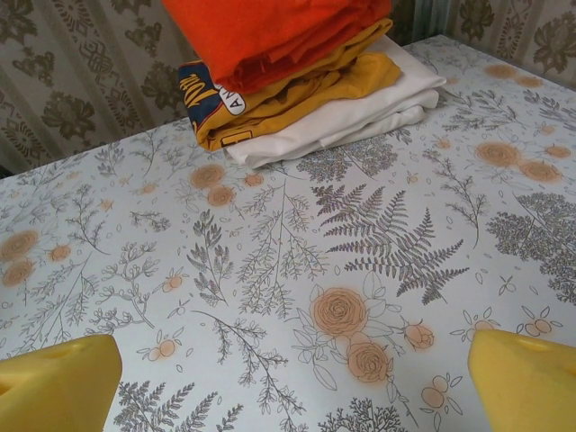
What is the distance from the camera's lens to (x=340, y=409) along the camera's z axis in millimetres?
215

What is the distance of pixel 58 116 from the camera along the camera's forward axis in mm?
490

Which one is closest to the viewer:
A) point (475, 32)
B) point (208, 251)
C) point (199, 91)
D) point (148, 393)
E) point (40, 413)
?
point (40, 413)

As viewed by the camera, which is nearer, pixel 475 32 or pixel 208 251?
pixel 208 251

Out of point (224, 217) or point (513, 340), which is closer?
point (513, 340)

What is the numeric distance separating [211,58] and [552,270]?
316 mm

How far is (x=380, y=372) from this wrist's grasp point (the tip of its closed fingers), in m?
0.160

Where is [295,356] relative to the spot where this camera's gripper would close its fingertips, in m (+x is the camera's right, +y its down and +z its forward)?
(0.002, 0.062, 0.148)

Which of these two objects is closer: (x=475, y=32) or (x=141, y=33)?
(x=141, y=33)

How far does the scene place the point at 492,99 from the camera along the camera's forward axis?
42.0 cm

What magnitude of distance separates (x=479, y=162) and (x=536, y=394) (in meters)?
0.324

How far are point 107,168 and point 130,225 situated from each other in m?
0.119

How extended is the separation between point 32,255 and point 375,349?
0.333m

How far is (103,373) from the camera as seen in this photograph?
0.087 meters

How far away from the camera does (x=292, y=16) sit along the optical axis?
28.8 cm

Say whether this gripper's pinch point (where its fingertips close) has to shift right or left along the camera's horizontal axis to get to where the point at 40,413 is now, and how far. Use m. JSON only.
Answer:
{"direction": "left", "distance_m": 0.049}

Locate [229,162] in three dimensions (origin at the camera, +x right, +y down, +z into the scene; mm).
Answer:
(-69, -61, 402)

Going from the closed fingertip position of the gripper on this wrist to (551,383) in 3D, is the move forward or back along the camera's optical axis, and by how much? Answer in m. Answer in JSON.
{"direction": "back", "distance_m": 0.027}

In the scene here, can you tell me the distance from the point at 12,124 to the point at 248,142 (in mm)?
356

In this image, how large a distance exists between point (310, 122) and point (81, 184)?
0.278 meters

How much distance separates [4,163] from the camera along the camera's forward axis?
0.500 m

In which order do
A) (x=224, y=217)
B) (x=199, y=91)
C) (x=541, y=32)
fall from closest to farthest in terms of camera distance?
(x=224, y=217), (x=199, y=91), (x=541, y=32)

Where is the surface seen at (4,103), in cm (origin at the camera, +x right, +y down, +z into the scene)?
(-37.6, -14.7, 45.6)

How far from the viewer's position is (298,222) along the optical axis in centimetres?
32.6

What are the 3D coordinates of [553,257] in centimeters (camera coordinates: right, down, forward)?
(20.1, 3.2, 26.6)

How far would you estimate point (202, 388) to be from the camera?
0.770ft

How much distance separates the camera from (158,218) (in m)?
0.354
